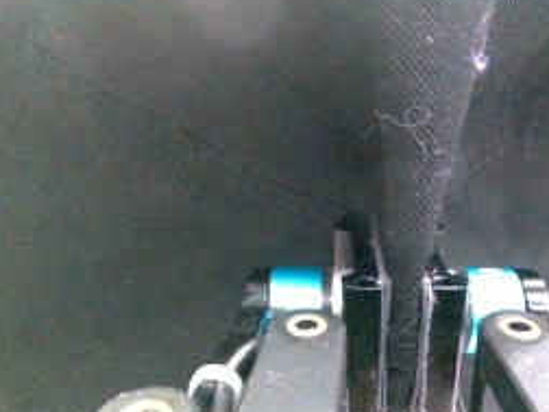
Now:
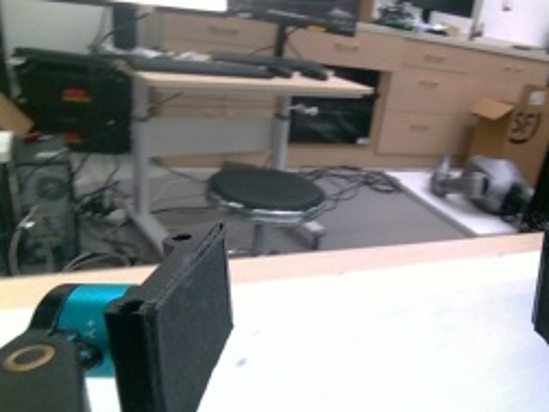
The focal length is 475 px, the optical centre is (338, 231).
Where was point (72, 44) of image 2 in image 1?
out of view
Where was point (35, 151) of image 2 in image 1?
out of view
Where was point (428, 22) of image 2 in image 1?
out of view
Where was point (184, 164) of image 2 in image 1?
hidden
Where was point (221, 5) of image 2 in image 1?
out of view
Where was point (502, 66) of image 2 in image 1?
out of view
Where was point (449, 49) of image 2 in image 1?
out of view
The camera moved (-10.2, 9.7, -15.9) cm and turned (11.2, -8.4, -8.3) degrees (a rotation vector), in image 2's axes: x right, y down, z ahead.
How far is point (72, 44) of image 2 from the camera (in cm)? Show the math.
Match in image 1: out of view, so can't triangulate
Depth by eye ≈ 265.3 cm
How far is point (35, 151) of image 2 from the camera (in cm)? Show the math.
Match in image 1: out of view, so can't triangulate
Depth by eye ≈ 150.2 cm
